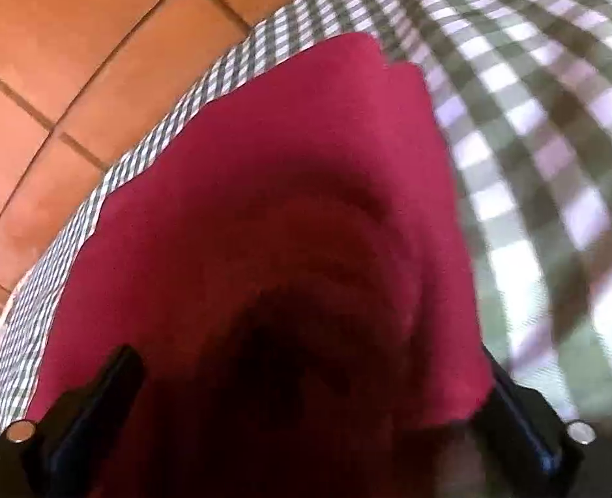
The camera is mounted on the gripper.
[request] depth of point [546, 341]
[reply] Roughly 10.0 centimeters.
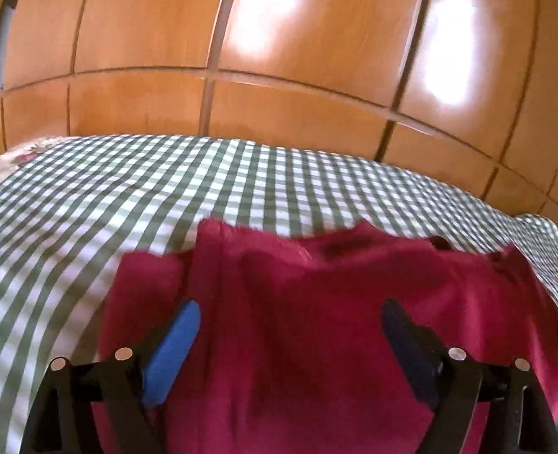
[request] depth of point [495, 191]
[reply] Roughly 59.2 centimeters.
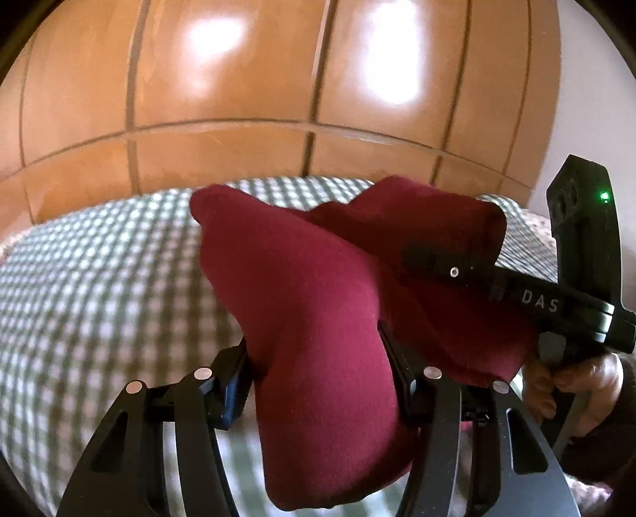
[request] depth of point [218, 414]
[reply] Roughly 6.3 centimeters.
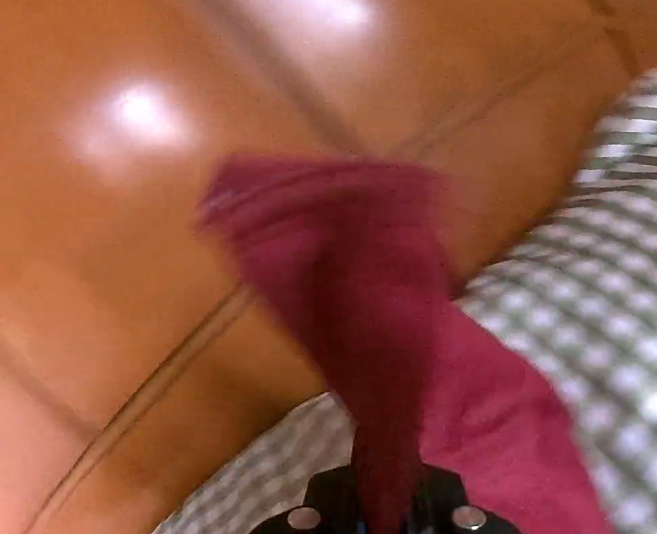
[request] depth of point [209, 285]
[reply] Roughly 37.2 centimeters.
